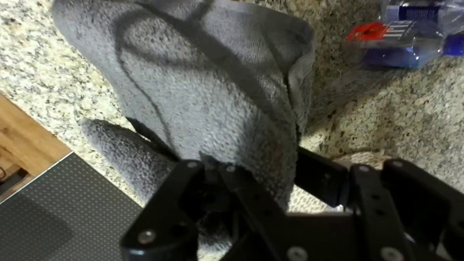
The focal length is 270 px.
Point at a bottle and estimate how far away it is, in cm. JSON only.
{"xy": [401, 44], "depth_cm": 41.9}
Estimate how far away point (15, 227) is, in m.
1.504
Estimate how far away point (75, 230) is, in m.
1.611
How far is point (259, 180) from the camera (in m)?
0.121
